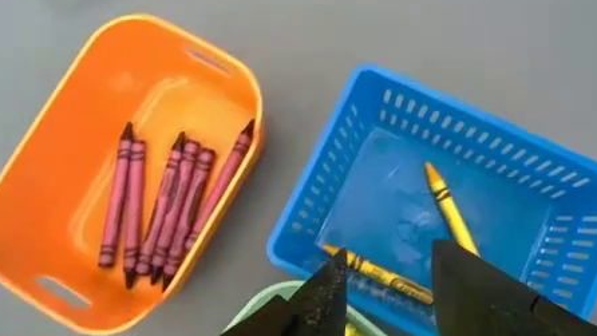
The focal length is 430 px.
Q1. The spot at pixel (552,166) and the spot at pixel (137,47): which of them is farther from the lens?
A1. The spot at pixel (137,47).

Q2. Camera-to-spot at pixel (478,19) range?
A2. About 0.277m.

Q3. If I drew a straight line from the spot at pixel (416,74) to the spot at pixel (512,105), how long would it be?
A3. About 0.063m.

Q4. What's the z-distance of the spot at pixel (416,74) from the camera?
A4. About 0.276m.

Q5. Give me the range from the camera to the spot at pixel (371,130).
A5. About 0.270m.

Q6. Kindly provide the distance between the spot at pixel (420,182) and the spot at pixel (137,47).
A6. About 0.183m.

Q7. Work out how far the spot at pixel (420,182) is from the camera's viewpoint.
A7. About 0.261m.

